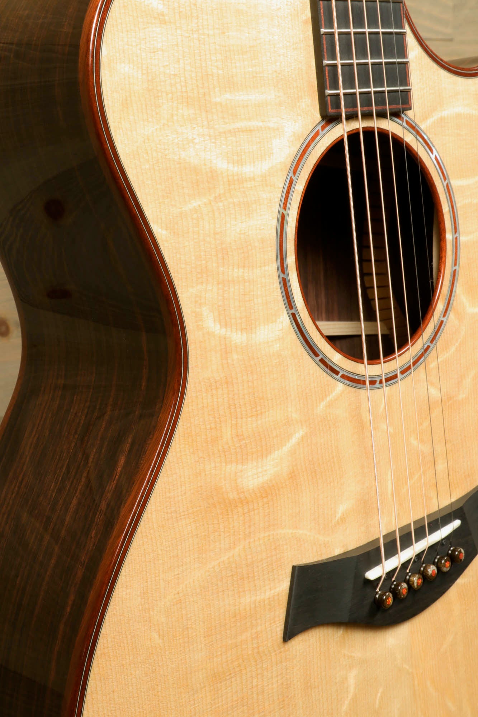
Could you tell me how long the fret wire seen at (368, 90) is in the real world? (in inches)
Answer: Maybe 2.1 inches.
